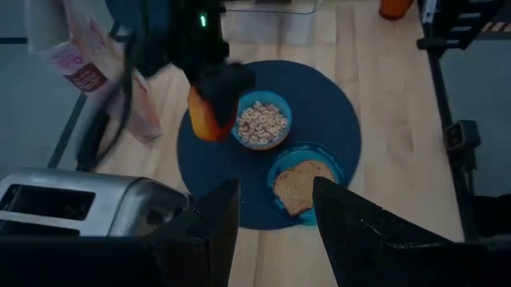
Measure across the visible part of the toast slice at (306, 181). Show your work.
Actual size: about 10.8 cm
Edges: (281, 200), (327, 167)
Apparent size = sqrt((327 - 281)^2 + (200 - 167)^2) = 57 px
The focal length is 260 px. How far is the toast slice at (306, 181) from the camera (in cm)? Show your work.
Depth = focal length * actual size / apparent size = 260 * 10.8 / 57 = 49.3 cm
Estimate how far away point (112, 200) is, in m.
0.325
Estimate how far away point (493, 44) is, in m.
1.538
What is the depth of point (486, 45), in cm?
153.9
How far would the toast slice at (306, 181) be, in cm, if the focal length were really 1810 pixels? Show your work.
Depth = focal length * actual size / apparent size = 1810 * 10.8 / 57 = 342.9 cm
